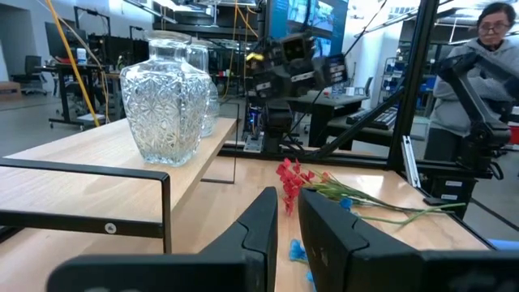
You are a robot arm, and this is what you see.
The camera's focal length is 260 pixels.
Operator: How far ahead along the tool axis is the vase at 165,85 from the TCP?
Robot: Still 154 mm.
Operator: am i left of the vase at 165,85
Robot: No
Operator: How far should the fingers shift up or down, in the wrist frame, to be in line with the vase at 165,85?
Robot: Estimate: 27 mm up.
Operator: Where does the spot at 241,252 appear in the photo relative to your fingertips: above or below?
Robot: In the photo, the spot at 241,252 is below the fingertips.
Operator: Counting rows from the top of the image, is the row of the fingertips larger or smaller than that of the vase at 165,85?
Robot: The row number is larger for the fingertips.
